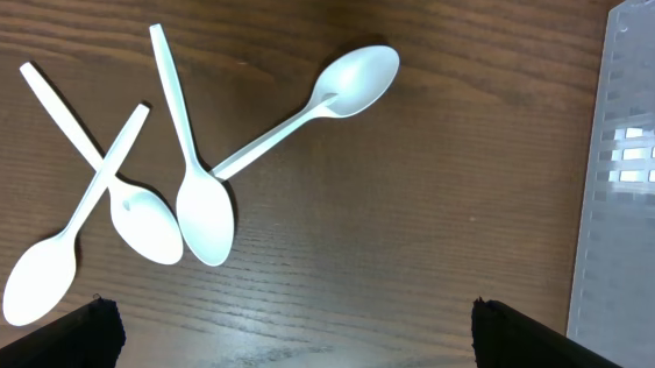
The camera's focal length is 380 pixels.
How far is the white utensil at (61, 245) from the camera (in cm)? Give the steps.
Actual size ≈ 16.1 cm
Endpoints: (10, 323), (141, 127)
Size in the image = √((141 − 10)² + (323 − 127)²) = 236 px
Depth = focal length × actual size / size in the image = 380 × 16.1 / 236 = 25.9 cm
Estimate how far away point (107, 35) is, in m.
0.257
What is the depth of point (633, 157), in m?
0.227
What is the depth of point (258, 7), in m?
0.258
